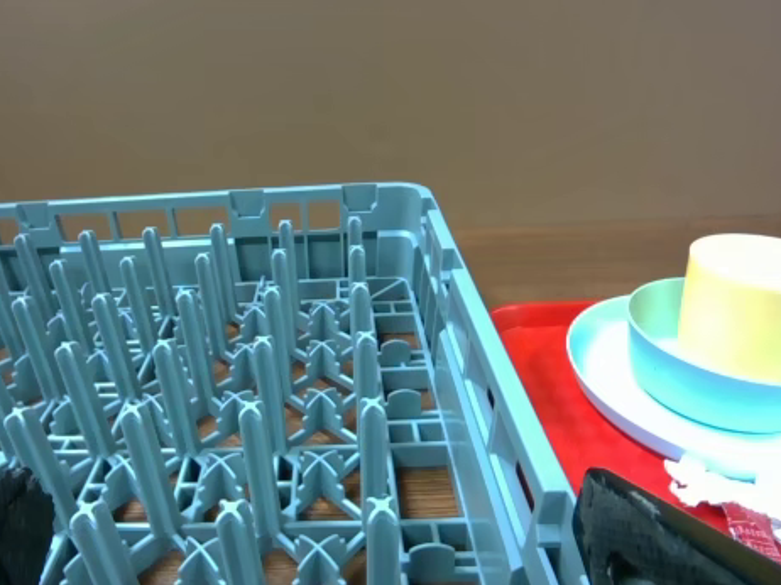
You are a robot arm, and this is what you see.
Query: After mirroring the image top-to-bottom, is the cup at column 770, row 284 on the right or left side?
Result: Right
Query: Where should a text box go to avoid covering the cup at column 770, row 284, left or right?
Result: Left
